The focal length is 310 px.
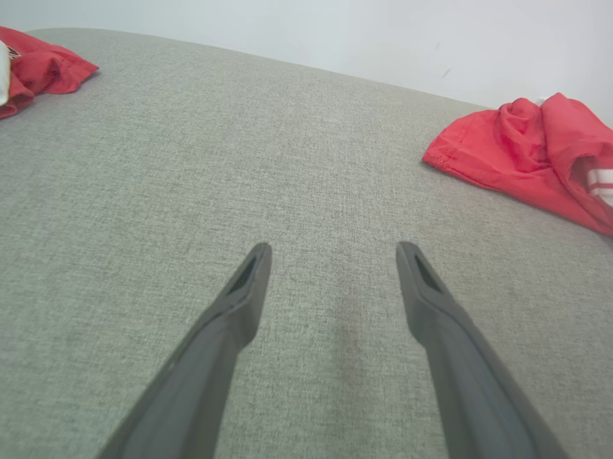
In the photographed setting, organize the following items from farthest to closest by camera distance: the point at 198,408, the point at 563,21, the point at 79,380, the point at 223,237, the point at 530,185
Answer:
1. the point at 563,21
2. the point at 530,185
3. the point at 223,237
4. the point at 79,380
5. the point at 198,408

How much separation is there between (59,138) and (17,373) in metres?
0.15

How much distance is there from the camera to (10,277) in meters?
0.14

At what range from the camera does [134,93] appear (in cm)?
25.8

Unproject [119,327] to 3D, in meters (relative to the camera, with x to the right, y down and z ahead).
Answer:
(-0.081, 0.043, 0.136)

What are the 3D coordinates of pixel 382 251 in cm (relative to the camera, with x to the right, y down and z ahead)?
(4.5, 1.3, 17.7)

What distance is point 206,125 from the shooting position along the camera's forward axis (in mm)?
236

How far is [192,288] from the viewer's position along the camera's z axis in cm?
15.1

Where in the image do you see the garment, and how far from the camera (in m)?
[535, 146], 0.256 m

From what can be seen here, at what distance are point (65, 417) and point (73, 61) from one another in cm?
26.7

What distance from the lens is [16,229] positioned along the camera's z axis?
159 millimetres

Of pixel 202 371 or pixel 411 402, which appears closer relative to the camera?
pixel 202 371

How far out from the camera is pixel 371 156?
0.24 metres

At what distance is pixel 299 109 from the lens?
0.903ft

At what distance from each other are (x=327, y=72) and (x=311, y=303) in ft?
1.00

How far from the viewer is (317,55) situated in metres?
0.54

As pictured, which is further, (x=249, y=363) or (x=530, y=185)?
(x=530, y=185)

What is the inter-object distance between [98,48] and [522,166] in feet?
1.39
